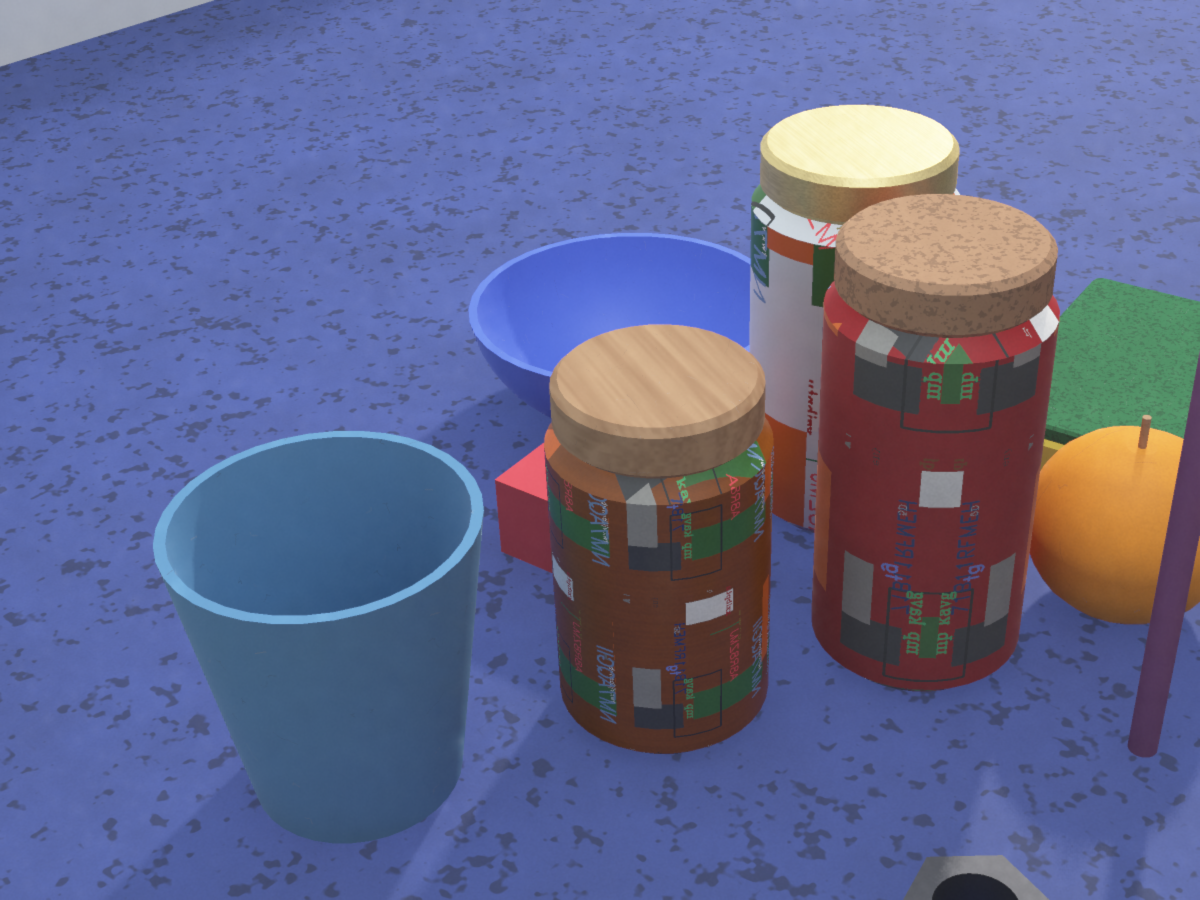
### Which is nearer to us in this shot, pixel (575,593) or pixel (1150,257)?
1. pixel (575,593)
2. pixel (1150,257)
1

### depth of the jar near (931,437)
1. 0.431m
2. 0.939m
1

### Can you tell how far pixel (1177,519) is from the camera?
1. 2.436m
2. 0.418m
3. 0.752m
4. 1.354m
2

